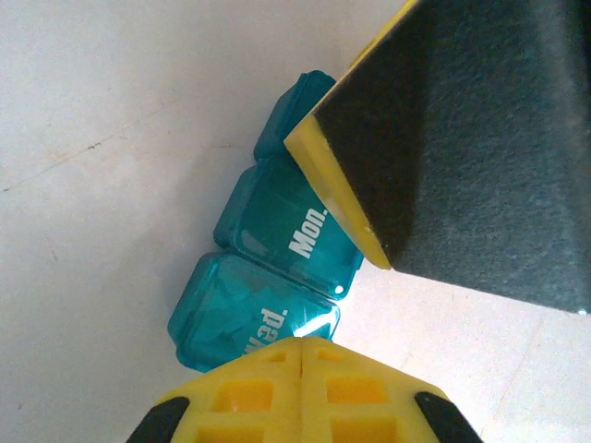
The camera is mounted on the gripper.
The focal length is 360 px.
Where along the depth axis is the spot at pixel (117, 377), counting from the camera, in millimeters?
96 millimeters

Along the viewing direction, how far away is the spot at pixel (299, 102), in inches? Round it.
4 inches

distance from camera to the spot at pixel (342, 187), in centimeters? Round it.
7 centimeters

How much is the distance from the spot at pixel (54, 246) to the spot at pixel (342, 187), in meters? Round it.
0.07 meters

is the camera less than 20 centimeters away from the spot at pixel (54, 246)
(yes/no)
yes

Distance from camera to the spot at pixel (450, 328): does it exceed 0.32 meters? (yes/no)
no

